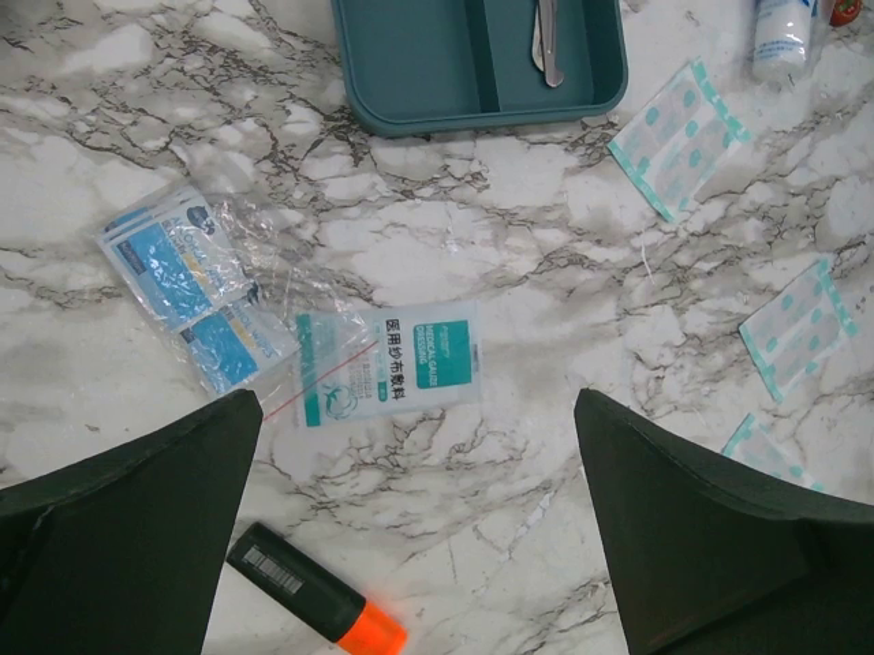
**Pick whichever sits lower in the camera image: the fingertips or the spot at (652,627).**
the spot at (652,627)

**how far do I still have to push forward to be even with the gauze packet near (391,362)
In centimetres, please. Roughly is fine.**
9

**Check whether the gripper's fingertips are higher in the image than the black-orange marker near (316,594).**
yes

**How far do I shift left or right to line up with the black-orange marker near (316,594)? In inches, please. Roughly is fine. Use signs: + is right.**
-2

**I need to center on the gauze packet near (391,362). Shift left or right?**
left

